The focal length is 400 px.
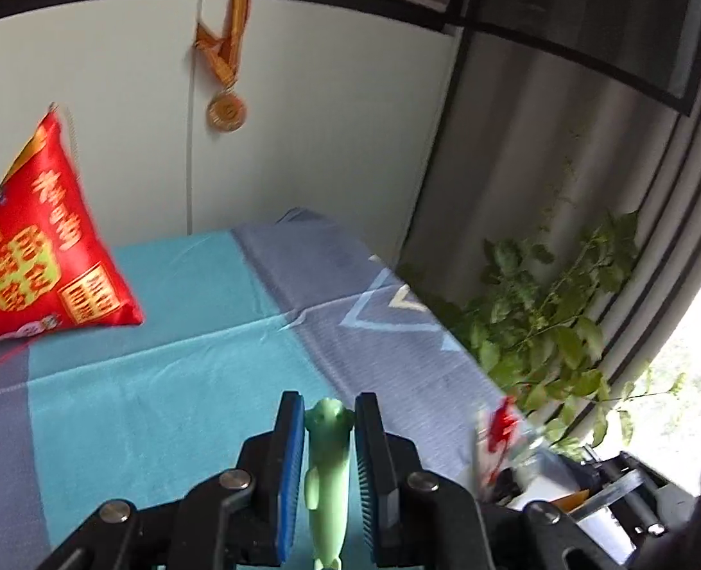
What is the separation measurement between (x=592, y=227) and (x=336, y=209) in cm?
52.2

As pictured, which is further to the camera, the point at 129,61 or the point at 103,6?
the point at 129,61

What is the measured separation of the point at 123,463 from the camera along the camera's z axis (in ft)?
0.734

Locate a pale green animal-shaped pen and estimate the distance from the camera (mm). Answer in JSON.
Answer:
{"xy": [328, 484], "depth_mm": 110}

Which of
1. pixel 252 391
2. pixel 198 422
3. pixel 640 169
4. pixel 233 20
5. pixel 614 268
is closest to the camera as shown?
pixel 198 422

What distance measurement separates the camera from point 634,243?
576mm

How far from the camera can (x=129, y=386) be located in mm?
274

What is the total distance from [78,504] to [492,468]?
0.848 ft

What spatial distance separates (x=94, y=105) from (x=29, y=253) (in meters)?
0.346

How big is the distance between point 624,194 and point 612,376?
1.166ft

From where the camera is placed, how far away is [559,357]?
2.223 ft

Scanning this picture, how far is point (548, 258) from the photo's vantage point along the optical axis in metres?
0.600

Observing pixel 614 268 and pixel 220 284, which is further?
pixel 614 268

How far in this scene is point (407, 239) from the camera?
3.520 feet

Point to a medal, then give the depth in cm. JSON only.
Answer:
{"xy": [226, 112], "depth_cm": 56.0}

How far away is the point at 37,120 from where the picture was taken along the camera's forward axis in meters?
0.399

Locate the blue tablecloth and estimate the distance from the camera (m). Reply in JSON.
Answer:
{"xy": [178, 400], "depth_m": 0.278}

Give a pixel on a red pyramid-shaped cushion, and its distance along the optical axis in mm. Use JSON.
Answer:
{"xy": [37, 246], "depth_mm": 233}

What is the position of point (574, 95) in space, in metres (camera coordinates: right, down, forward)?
(0.429, -0.364, 0.600)

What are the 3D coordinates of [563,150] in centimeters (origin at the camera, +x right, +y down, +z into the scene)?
(41.6, -26.5, 65.5)

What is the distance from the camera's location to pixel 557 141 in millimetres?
660
